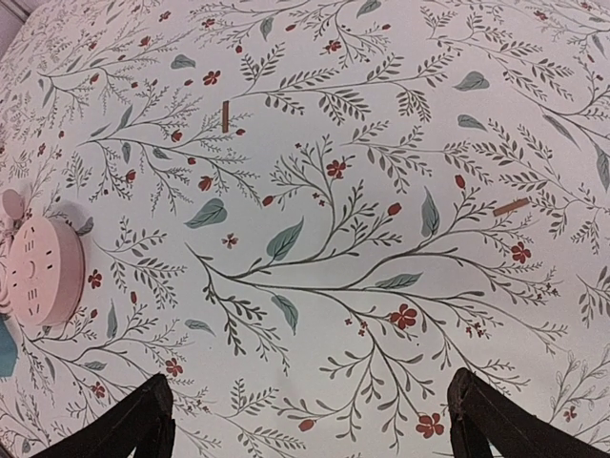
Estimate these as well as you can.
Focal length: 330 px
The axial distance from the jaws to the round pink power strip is 11.9 cm.
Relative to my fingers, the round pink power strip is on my left.
